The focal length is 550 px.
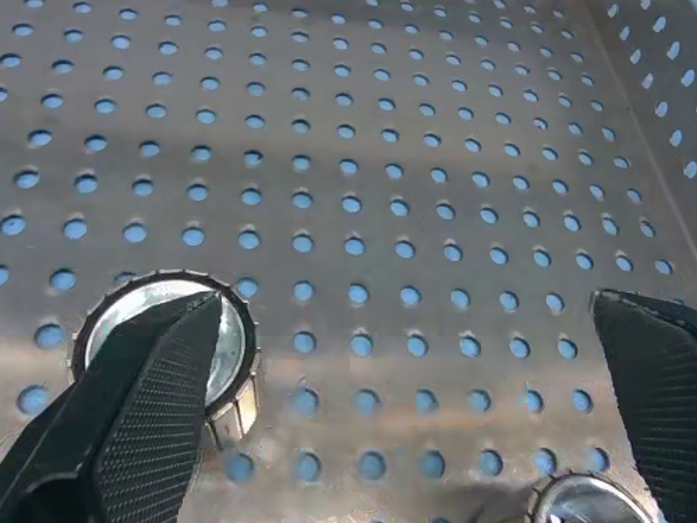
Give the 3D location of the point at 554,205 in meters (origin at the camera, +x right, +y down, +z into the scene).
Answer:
(0.082, -0.022, 0.220)

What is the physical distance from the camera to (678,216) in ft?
0.76

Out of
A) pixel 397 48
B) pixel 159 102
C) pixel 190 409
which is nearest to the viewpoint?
pixel 190 409

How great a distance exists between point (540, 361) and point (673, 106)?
0.14 m

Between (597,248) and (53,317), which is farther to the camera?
(597,248)

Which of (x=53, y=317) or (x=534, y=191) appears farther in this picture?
(x=534, y=191)

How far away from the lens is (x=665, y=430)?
83mm

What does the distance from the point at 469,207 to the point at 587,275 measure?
51 mm

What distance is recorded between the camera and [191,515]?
138 mm

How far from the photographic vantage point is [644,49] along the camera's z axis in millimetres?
255

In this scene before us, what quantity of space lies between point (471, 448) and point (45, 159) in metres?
0.16

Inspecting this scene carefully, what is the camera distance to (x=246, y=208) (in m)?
0.19

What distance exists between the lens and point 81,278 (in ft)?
0.53

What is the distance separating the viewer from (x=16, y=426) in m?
0.14

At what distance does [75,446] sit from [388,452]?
0.11m

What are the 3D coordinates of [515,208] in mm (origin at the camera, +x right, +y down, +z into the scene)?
(64, -21, 215)

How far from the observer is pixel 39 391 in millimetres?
145

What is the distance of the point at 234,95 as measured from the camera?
8.24 inches

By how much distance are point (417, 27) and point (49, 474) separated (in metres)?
0.25

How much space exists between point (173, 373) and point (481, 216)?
0.15 m

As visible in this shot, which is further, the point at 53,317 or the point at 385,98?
the point at 385,98

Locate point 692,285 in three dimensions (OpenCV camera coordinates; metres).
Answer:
(0.133, 0.009, 0.215)

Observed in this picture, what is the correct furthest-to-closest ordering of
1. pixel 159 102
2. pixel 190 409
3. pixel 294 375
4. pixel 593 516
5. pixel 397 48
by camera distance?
pixel 397 48 → pixel 159 102 → pixel 294 375 → pixel 593 516 → pixel 190 409
